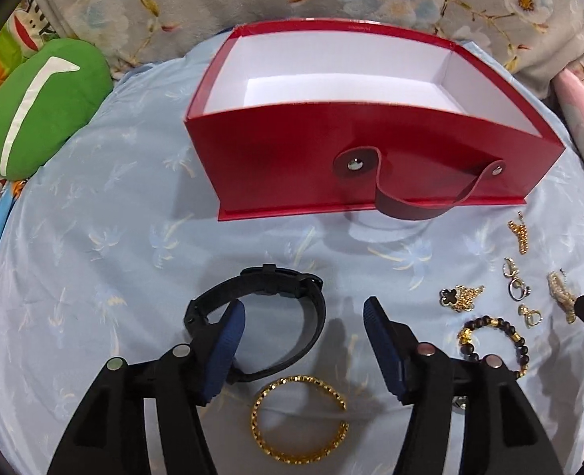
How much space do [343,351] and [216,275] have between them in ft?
0.326

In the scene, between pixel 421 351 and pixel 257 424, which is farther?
pixel 257 424

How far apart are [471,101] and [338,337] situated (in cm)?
35.8

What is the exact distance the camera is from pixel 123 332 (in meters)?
0.145

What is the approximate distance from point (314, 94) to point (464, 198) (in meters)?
0.230

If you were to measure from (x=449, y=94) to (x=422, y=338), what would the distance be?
0.369 m

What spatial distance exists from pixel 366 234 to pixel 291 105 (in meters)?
0.107

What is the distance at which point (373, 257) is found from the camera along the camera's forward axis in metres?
0.167

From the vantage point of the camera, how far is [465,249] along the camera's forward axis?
0.165m

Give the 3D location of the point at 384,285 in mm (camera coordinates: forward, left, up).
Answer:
(156, -63, -33)

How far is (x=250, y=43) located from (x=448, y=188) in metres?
0.298

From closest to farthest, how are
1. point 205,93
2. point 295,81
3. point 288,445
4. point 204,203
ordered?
point 288,445 < point 205,93 < point 204,203 < point 295,81

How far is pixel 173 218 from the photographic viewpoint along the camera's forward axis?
0.193 meters

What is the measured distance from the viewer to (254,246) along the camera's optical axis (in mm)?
176

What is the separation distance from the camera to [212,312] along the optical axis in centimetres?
15.4

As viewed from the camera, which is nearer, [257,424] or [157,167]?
[257,424]

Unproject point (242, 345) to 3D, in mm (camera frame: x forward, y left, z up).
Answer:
(142, 31, -68)

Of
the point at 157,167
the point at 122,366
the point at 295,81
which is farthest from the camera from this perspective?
the point at 295,81

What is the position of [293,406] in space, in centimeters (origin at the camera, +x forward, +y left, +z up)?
(12.1, 0.0, -10.0)

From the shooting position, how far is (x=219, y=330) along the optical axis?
0.287 ft

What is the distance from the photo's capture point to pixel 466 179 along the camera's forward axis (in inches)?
6.28

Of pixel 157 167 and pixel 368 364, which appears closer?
pixel 368 364

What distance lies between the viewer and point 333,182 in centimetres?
16.4
